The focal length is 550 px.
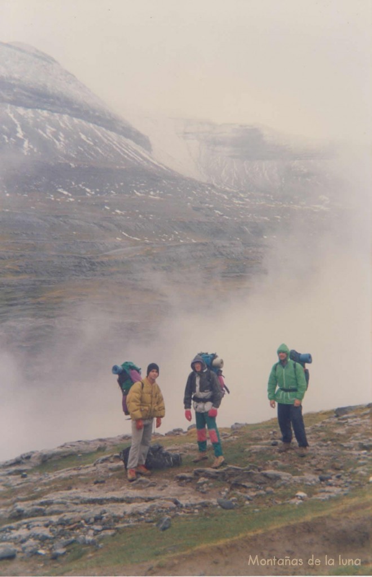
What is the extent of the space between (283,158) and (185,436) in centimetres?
5158

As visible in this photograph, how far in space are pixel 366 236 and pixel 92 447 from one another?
166ft

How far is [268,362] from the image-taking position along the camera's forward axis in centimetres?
4269

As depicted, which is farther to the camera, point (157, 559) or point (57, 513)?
point (57, 513)

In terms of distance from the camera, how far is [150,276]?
54656mm

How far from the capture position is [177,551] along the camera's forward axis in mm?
8195

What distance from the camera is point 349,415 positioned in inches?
639

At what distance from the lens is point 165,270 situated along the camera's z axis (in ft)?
182

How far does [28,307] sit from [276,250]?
87.0 ft

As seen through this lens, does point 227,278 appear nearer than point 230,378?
No

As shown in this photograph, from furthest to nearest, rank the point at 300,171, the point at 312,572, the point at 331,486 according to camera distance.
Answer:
the point at 300,171 → the point at 331,486 → the point at 312,572

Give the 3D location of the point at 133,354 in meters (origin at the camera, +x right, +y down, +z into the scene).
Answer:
(-4.51, 5.61, 46.84)

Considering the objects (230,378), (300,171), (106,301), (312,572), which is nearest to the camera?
(312,572)

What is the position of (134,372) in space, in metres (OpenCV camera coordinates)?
(-1.15, 1.89, 12.27)

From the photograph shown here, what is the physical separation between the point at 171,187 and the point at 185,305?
1092 inches

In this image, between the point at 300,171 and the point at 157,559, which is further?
the point at 300,171

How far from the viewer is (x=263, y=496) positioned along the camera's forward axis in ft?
32.9

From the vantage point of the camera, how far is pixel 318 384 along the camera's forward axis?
130 ft

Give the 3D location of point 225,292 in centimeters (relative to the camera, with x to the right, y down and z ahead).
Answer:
(383, 41, 5359)

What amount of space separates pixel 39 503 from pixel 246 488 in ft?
13.6

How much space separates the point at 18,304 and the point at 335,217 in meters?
34.6

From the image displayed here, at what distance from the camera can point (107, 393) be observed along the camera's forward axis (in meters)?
41.8

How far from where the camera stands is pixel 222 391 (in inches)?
472
